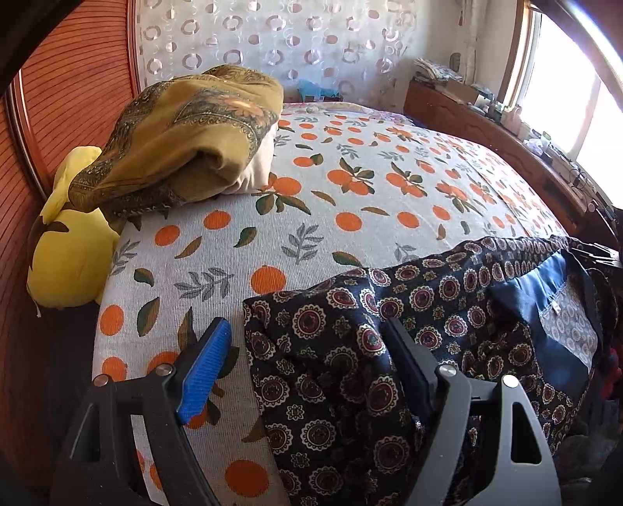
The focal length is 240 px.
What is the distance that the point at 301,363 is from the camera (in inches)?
3.87

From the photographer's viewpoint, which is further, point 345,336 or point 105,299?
point 105,299

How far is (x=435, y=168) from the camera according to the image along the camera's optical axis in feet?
0.837

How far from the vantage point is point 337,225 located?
170mm

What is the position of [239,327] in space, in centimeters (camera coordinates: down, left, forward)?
(3.4, 3.4, 11.7)

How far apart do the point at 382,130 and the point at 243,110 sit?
9.97 inches

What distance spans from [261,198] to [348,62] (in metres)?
2.005

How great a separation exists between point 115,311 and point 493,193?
427 millimetres

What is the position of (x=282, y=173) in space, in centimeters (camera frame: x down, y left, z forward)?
(-7.9, 2.1, 20.6)

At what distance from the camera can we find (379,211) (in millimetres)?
185

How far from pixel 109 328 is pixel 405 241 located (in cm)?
20.8

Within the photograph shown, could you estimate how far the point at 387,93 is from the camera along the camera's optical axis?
1.630 metres

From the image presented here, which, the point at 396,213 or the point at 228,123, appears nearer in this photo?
the point at 228,123

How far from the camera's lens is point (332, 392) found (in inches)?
3.58

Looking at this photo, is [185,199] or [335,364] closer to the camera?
[335,364]

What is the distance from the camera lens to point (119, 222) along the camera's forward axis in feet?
0.509

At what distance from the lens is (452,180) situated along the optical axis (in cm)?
24.3
